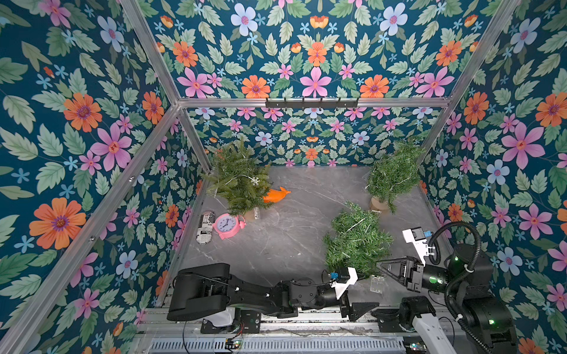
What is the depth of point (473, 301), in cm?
43.9
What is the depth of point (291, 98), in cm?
95.5
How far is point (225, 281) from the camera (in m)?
0.470
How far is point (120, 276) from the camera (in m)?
0.686
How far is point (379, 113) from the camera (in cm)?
101.7
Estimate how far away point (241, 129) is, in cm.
107.7
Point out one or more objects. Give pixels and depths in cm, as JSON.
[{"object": "black hook rail", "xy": [268, 104], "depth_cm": 93.4}, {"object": "orange plush toy", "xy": [274, 195], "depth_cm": 106.0}]
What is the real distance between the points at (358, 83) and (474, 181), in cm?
60.8
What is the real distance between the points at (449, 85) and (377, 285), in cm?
87.2
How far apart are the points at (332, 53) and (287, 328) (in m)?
1.003
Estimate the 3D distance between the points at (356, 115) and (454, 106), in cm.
41.3
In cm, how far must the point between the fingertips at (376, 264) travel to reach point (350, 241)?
9.0
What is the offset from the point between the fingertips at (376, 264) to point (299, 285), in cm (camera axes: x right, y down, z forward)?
-20.0, 4.3, -2.6
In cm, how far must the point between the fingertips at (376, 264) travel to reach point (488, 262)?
22.5
